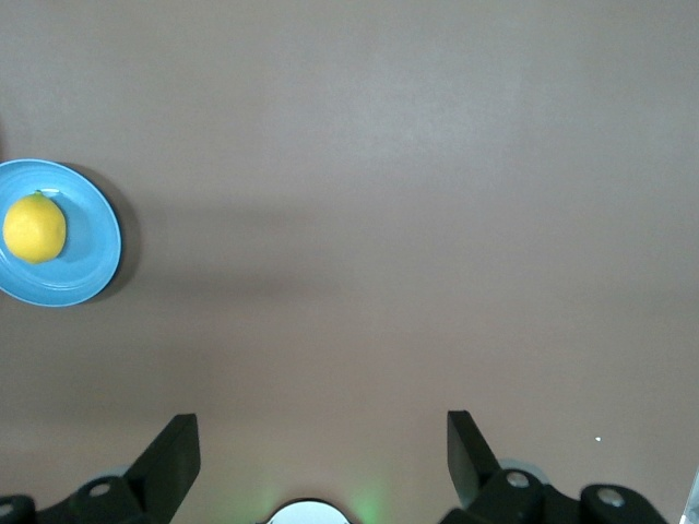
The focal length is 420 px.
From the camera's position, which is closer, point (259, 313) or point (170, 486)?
point (170, 486)

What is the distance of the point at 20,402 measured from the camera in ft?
2.107

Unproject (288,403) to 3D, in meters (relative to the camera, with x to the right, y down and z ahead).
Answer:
(-0.099, 0.220, 0.664)

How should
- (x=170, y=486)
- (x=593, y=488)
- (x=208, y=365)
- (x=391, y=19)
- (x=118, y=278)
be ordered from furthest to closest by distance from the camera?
(x=208, y=365) → (x=118, y=278) → (x=391, y=19) → (x=170, y=486) → (x=593, y=488)

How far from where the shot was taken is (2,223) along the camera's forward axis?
22.03 inches

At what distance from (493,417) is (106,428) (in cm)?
61.8

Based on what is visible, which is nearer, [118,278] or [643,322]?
[118,278]

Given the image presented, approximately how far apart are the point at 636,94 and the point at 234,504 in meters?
0.877

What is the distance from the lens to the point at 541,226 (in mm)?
610

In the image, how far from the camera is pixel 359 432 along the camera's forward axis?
683 millimetres

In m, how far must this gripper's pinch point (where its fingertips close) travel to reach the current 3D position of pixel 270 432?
0.567

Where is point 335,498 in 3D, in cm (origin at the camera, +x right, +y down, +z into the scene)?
(-2.7, 39.9, 71.4)

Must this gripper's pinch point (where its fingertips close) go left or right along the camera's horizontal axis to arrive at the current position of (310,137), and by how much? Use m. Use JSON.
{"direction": "left", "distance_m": 0.044}

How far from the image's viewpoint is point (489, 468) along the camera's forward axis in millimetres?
113

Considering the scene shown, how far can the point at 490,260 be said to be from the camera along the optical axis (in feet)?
2.031

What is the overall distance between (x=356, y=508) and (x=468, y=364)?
1.055 feet

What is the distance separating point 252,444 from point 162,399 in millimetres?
160

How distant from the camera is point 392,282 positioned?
62.0 cm

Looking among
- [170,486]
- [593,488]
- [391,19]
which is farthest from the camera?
[391,19]

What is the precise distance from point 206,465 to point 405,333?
0.392 m

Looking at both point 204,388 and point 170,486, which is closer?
point 170,486

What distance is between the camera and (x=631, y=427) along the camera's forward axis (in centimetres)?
70.6

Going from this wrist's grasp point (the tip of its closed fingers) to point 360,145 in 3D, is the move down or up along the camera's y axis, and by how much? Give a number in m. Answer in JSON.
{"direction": "up", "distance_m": 0.219}

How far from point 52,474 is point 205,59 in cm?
68.5

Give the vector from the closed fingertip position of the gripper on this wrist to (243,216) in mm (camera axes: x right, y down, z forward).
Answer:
(-140, -125, 422)

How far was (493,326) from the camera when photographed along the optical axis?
64.6 cm

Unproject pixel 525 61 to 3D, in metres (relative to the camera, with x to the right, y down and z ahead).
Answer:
(0.229, -0.267, 0.552)
